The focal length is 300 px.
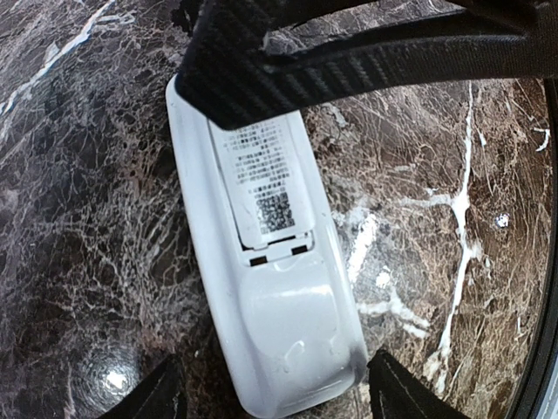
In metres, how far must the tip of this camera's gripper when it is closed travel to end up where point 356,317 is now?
0.032

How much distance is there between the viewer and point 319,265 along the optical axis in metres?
0.092

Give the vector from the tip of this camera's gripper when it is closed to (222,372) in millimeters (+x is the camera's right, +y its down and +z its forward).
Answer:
(-20, 6, 6)

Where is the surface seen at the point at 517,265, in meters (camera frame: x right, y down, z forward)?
(0.157, 0.035, 0.144)

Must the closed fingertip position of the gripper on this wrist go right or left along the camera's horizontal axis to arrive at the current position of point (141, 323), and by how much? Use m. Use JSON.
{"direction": "left", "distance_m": 0.049}

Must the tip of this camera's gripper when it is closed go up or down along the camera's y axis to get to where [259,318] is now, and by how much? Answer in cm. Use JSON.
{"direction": "up", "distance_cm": 2.2}

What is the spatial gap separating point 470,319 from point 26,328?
20.7 cm

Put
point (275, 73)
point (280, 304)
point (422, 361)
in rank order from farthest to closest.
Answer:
point (422, 361), point (280, 304), point (275, 73)

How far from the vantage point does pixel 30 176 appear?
0.095 meters

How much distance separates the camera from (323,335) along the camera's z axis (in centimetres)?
8.8

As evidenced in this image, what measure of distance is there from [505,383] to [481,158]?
0.475 ft

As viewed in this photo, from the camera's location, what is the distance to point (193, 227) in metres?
0.091

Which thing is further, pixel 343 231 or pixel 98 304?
pixel 343 231

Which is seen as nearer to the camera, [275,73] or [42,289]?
[275,73]

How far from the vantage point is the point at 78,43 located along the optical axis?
0.363 ft

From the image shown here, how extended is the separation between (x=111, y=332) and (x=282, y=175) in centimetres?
8.3

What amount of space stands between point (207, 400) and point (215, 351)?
0.021 m

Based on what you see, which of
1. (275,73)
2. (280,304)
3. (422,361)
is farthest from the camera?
(422,361)

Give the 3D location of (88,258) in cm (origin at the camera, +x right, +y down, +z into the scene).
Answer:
(-6.8, 1.8, 9.6)

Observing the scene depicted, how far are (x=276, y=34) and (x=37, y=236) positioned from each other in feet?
0.471

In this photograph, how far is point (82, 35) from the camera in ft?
0.367

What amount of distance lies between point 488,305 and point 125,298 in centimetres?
18.0

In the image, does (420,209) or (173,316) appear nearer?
(173,316)

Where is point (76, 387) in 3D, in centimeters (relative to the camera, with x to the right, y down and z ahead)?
(-7.5, 6.8, 8.4)

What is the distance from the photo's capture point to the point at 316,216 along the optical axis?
0.302 ft

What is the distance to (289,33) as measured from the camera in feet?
0.447

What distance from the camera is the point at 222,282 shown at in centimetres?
8.6
